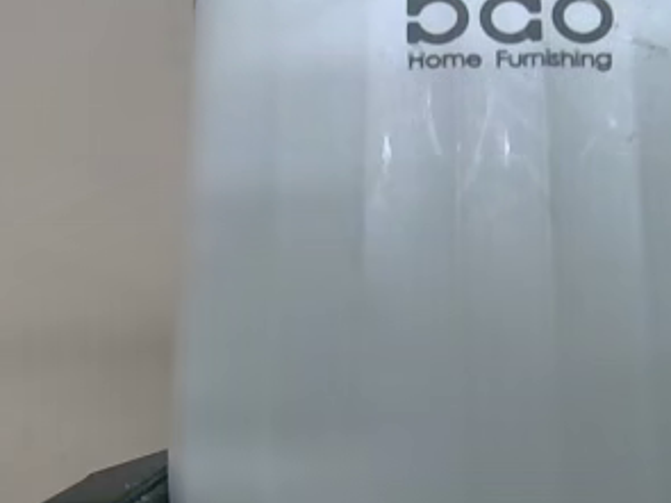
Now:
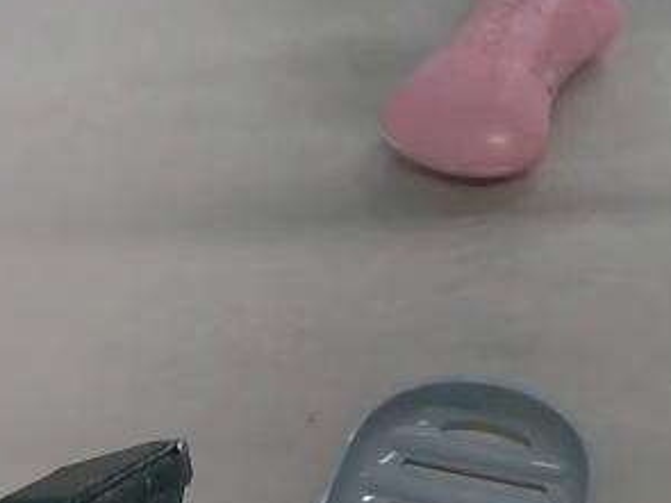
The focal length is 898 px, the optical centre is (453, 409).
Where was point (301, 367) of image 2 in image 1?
hidden
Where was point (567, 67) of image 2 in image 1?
out of view
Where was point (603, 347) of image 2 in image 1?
out of view
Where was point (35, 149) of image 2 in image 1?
out of view
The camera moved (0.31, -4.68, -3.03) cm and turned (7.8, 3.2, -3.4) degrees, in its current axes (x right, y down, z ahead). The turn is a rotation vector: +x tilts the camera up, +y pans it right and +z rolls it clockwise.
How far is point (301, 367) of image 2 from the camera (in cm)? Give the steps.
In image 1: hidden, so can't triangulate
Estimated depth: about 22.0 cm
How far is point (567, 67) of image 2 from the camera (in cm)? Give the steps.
In image 1: out of view, so can't triangulate
Estimated depth: about 26.1 cm
